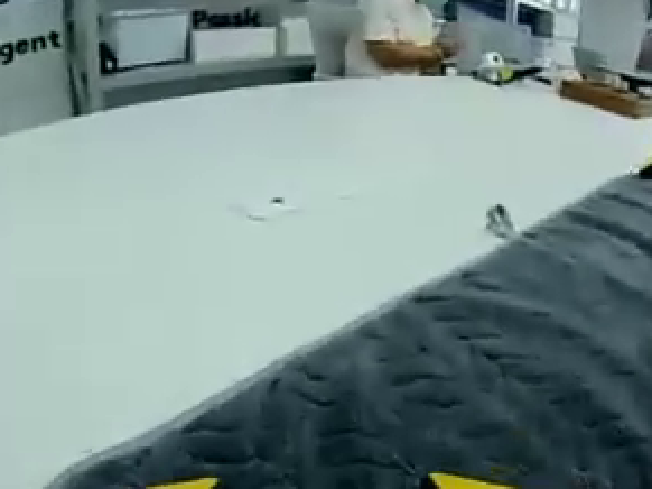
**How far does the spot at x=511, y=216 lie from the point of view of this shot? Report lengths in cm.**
38cm

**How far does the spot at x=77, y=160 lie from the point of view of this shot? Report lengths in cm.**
52cm

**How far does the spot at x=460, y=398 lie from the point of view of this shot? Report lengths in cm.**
19cm

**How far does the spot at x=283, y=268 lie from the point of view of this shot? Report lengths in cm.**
30cm

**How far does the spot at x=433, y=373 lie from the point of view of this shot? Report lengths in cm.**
20cm

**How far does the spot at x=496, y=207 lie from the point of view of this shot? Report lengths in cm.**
37cm

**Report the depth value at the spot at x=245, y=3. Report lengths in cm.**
259cm

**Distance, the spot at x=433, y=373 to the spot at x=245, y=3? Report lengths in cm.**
288cm

